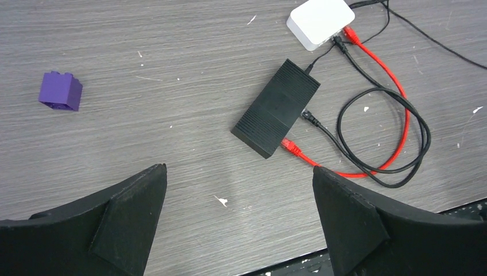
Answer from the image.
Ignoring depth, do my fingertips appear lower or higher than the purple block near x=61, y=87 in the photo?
lower

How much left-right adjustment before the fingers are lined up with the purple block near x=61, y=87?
8.7 inches to the left

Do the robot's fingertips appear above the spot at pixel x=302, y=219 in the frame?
yes

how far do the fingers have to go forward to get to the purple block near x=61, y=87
approx. 6.4 inches

